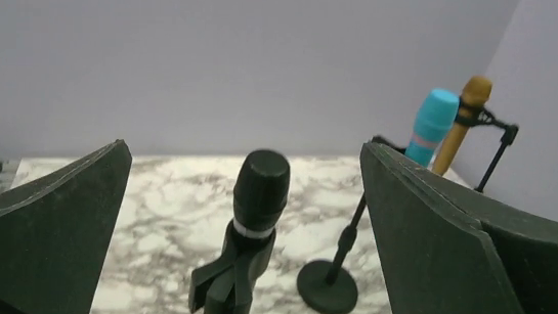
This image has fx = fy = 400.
Query: How far is it from the fingertips to the black microphone at pixel x=260, y=202 (metres)?
Result: 0.177m
